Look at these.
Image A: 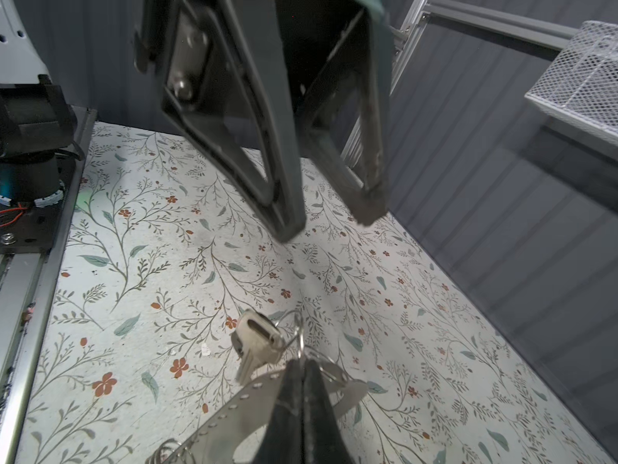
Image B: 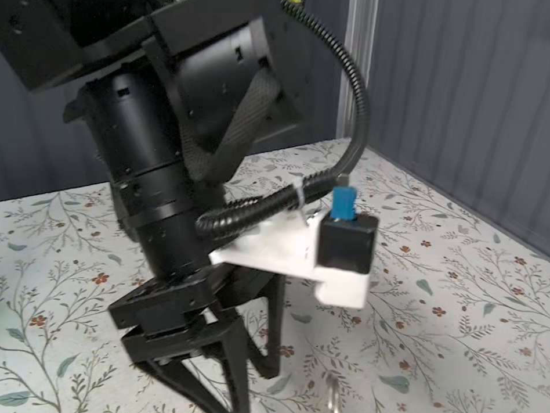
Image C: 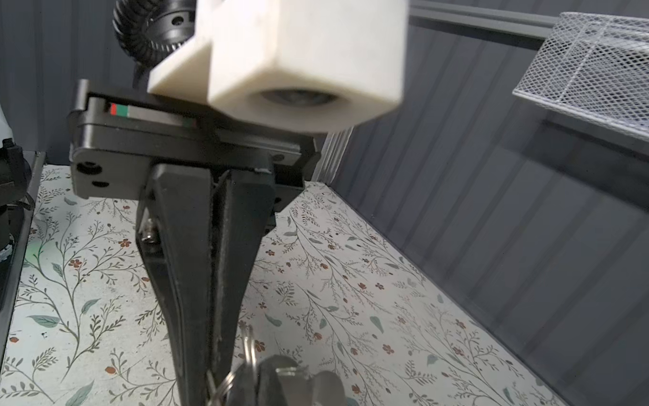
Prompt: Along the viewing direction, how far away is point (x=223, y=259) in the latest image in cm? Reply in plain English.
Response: I'd say 11.3 cm.

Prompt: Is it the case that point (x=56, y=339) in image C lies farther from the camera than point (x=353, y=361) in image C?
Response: no

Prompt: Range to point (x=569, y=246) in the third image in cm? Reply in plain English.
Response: Estimated at 60.7 cm.

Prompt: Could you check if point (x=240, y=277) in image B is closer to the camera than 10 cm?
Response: no

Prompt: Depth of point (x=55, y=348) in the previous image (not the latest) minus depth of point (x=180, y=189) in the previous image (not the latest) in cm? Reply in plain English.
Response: Around 20.6 cm deeper.

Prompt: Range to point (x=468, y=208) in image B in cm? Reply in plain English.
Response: Depth: 69.1 cm.

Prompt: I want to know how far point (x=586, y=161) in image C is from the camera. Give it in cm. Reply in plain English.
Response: That's 59.3 cm.

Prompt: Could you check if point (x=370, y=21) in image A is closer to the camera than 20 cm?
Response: yes

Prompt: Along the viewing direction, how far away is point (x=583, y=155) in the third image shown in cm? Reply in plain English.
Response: 59.6 cm, roughly.

